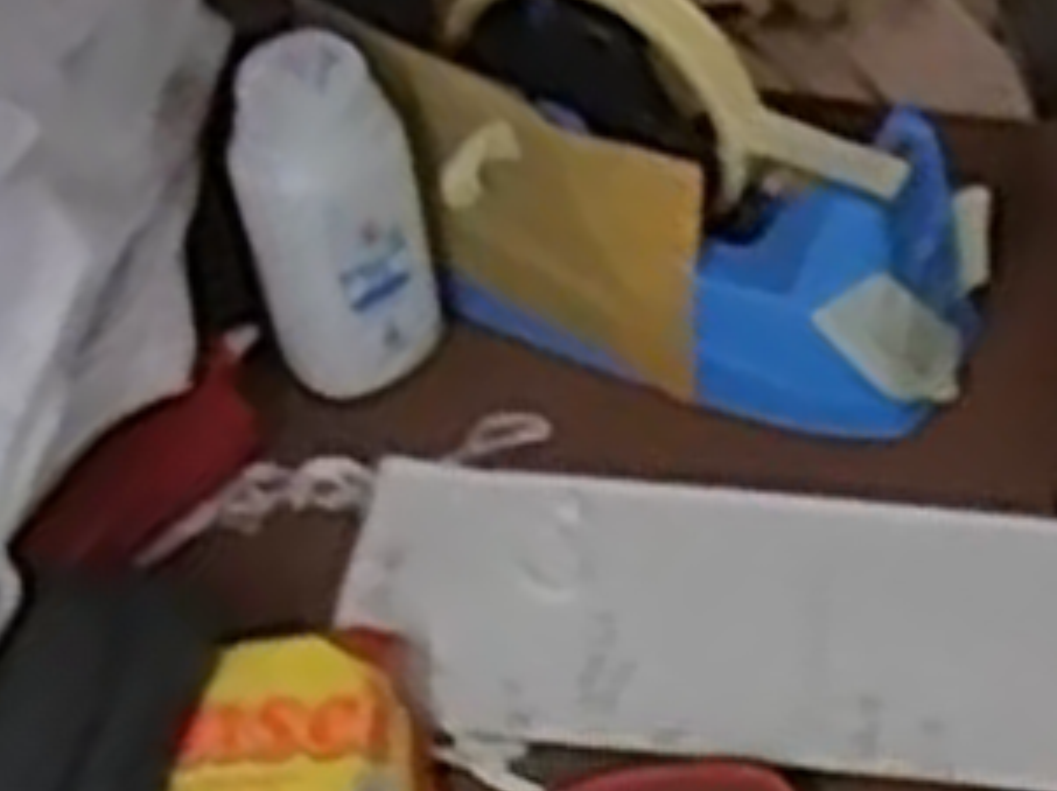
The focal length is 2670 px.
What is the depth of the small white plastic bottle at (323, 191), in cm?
70.0
